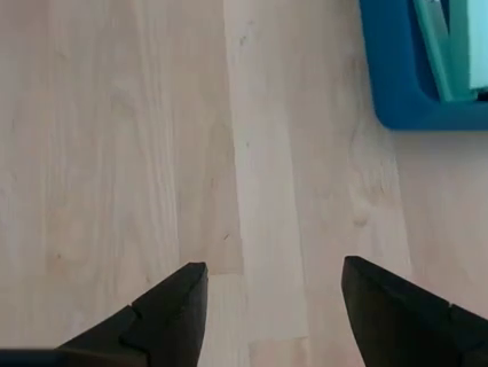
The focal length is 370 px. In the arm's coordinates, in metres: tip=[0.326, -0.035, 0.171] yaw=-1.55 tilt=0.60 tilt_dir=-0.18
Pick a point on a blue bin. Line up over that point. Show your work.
Blue bin: at (411, 109)
Where the gripper would land: (219, 285)
Gap right in the image ≈ 0.140 m
Gap up in the image ≈ 0.130 m
Image right, in the arm's axes = (cos(yaw), sin(yaw)) = (cos(-1.55), sin(-1.55)) = (0.021, -1.000)
Image up, in the arm's axes = (-sin(yaw), cos(yaw)) = (1.000, 0.021)
Move = gap right × image right + gap up × image up = 0.140 × (0.021, -1.000) + 0.130 × (1.000, 0.021) = (0.133, -0.137) m
Goal = tip + move = (0.326, -0.035) + (0.133, -0.137) = (0.459, -0.172) m
Length of the move = √(0.133² + (-0.137)²) = 0.191 m
Lined up before moving (within 0.02 m)? 0.191 ≥ 0.02, so no
